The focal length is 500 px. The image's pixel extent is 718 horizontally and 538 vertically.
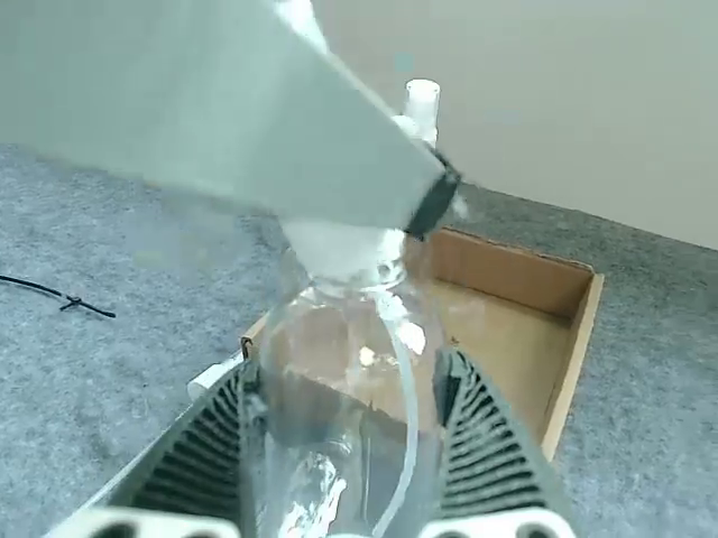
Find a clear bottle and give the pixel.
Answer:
(337, 336)

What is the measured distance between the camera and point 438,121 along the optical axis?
486mm

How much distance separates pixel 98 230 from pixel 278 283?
6.59 inches

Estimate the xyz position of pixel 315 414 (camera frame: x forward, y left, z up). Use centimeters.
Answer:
(10.6, 1.2, -3.0)

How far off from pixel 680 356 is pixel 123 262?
1.255 ft

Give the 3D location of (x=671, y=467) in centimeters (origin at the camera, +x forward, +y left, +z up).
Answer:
(24.8, -14.7, -9.7)

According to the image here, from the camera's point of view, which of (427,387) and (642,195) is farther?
(642,195)

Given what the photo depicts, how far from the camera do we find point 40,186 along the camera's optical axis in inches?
18.38

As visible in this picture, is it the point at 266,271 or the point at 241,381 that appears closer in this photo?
the point at 241,381

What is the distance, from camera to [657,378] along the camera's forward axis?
0.296 meters

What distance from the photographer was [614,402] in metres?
0.281

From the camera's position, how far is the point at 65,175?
486 millimetres

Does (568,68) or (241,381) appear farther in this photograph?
(568,68)

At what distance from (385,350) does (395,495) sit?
0.031 m

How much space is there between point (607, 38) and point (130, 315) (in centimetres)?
39.5

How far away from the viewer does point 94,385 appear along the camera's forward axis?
0.279 m

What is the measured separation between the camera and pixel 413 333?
10.8cm

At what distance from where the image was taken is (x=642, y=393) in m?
0.287
